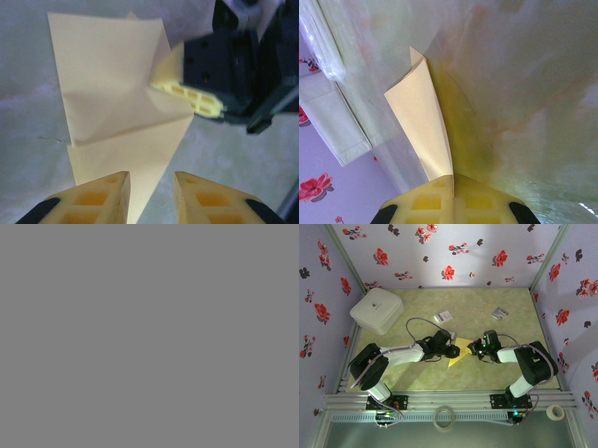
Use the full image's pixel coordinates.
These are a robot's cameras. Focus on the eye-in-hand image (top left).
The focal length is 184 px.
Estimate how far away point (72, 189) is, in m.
0.071
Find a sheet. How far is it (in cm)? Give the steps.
Location: (117, 93)
Endpoints: (113, 18), (142, 211)
Apparent span = sqrt((142 - 113)^2 + (211 - 18)^2) = 195 px
Real span ≈ 16.8 cm
Distance from the camera = focal length * real span / apparent span = 184 * 16.8 / 195 = 15.9 cm
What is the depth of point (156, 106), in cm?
15.9
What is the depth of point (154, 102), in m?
0.160
